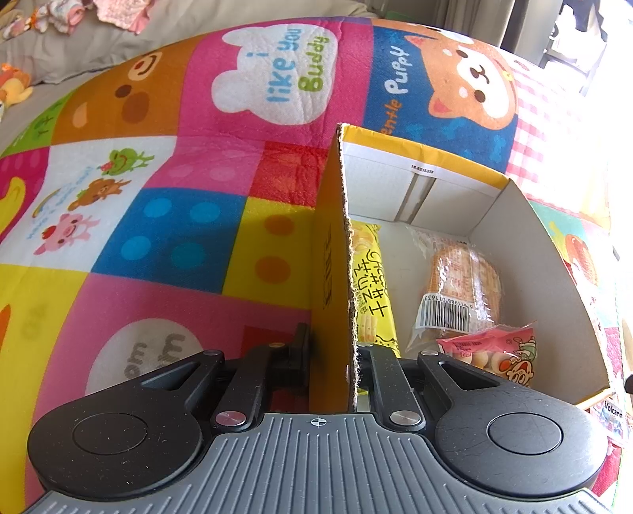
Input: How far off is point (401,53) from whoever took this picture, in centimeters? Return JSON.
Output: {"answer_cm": 26.3}
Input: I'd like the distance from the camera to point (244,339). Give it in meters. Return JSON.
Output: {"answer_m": 0.156}
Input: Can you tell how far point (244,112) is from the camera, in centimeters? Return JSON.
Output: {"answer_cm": 27.4}
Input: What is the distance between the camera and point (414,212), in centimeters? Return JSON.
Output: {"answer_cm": 23.7}
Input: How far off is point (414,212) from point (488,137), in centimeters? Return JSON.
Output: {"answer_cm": 17.9}
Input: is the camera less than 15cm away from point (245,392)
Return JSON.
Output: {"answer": true}
